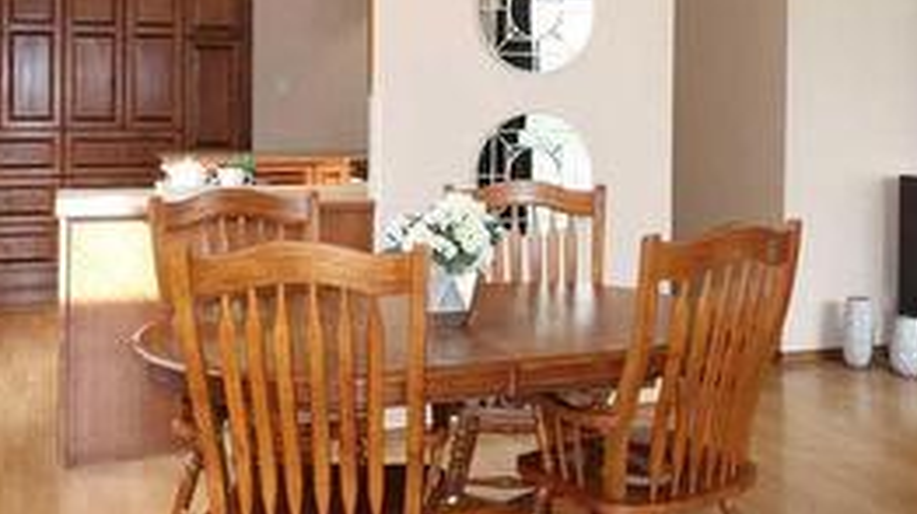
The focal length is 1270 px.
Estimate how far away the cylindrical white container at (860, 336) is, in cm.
586.7
